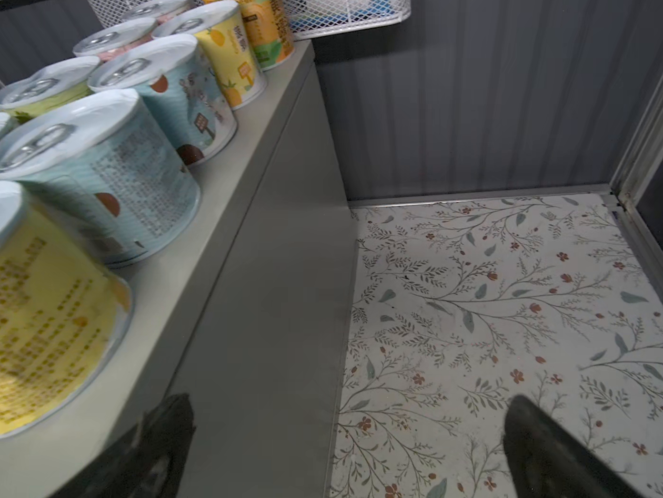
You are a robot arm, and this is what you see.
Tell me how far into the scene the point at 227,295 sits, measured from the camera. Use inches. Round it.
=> 8 inches
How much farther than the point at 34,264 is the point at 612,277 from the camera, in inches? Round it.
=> 14 inches
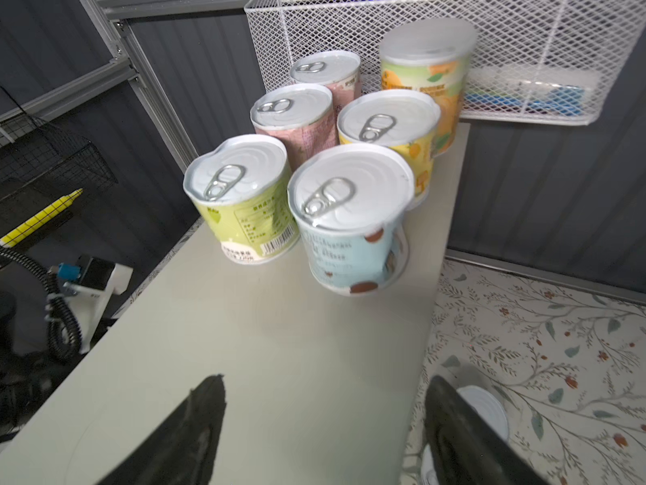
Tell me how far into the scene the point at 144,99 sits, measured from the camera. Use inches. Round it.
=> 26 inches
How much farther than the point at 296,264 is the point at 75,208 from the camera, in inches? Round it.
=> 10 inches
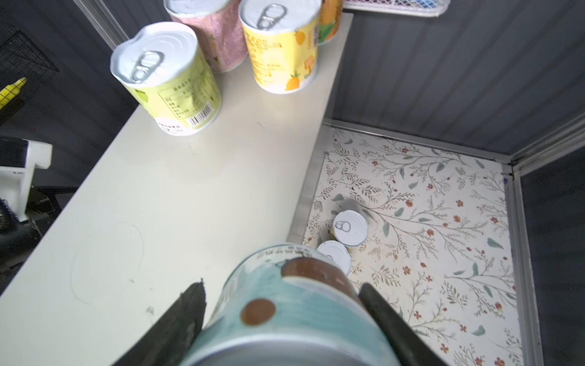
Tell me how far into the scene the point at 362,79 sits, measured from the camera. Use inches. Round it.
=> 20 inches
